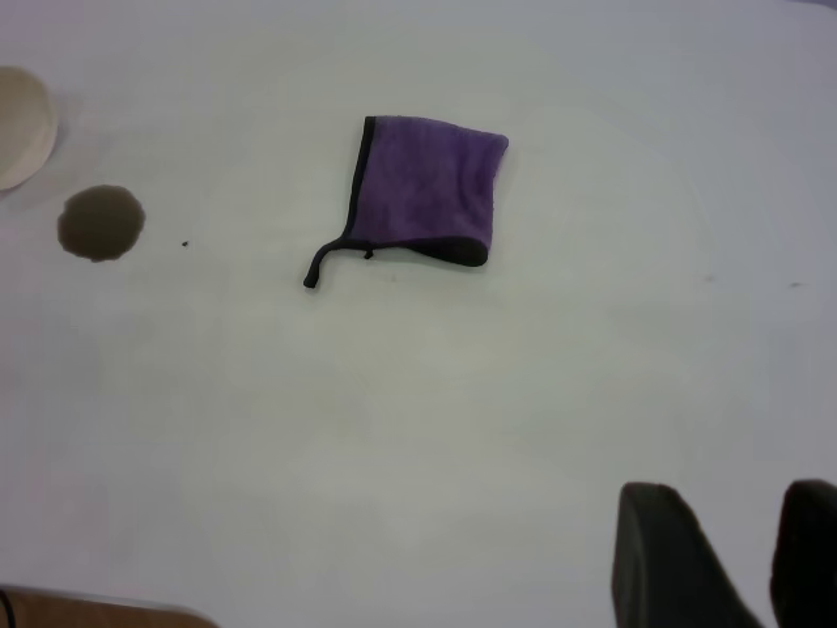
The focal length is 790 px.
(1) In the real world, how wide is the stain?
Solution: 6.0 centimeters
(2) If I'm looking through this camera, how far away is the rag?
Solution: 57.7 centimeters
